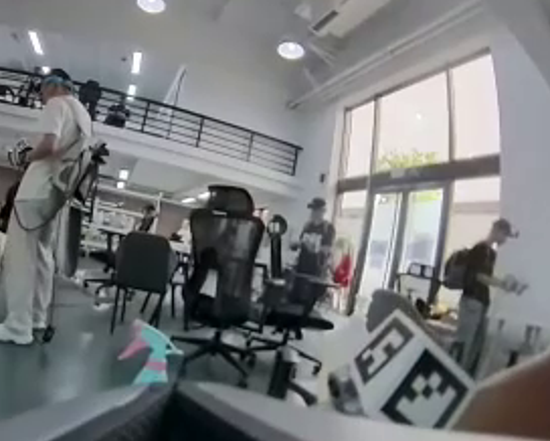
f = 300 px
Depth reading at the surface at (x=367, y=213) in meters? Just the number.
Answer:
5.73
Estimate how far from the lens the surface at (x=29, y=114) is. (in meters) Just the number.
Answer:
4.32
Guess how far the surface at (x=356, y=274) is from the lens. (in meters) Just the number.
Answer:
5.59
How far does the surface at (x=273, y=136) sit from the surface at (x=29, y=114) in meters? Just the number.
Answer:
5.21
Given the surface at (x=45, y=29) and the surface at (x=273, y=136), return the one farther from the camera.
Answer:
surface at (x=273, y=136)
